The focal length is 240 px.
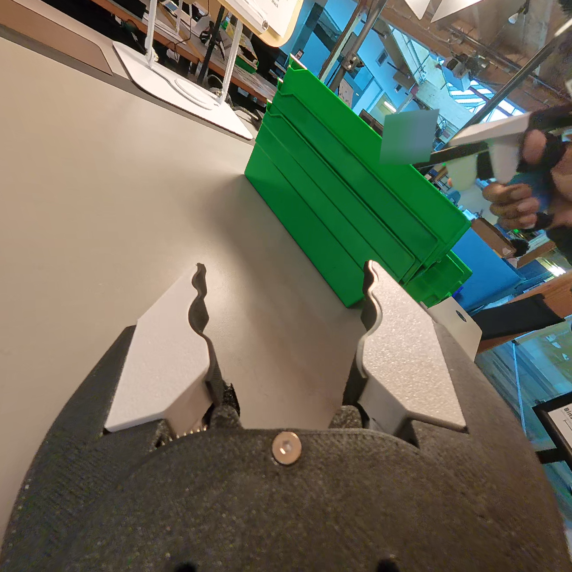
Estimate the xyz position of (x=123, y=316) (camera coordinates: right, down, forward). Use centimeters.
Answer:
(-10.0, 1.9, 14.8)

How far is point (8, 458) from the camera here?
0.092 m

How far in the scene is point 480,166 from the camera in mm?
315

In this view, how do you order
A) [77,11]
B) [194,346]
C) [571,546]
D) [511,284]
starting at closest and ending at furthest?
[194,346] < [571,546] < [511,284] < [77,11]

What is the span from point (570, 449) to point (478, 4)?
6.439m

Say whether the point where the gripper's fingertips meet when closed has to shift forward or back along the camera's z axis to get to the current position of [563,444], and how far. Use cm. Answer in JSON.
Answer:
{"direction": "forward", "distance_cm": 41.7}

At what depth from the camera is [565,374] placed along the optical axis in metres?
3.973

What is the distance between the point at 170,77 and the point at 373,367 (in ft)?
1.946

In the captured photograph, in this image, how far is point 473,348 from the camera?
497mm

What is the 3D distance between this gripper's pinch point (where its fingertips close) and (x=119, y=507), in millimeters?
127

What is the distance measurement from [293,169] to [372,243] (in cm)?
14.4

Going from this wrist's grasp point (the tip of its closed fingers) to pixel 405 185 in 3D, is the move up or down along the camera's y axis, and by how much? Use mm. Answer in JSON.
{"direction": "up", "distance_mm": 82}

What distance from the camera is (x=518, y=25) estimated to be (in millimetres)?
3850

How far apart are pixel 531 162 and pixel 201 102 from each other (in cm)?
50.7

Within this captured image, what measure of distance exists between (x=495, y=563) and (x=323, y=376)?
0.180 m

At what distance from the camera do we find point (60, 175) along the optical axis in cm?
18.5

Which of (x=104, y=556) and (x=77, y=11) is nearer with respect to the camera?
(x=104, y=556)

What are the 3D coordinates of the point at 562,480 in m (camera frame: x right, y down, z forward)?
(2.553, 1.801, 2.220)

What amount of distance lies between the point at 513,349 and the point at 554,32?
482.5 centimetres

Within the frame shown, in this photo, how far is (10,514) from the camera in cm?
8.3

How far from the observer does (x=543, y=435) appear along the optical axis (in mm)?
2661

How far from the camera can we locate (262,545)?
0.127ft

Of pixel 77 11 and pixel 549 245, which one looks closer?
pixel 77 11

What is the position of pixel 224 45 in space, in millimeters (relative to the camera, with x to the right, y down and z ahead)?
(-415, -1624, 1618)

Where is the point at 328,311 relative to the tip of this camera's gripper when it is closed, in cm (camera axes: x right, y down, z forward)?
(5.0, 4.5, 12.7)

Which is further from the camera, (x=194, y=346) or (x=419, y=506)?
(x=194, y=346)

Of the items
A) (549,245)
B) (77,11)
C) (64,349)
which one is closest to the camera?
(64,349)
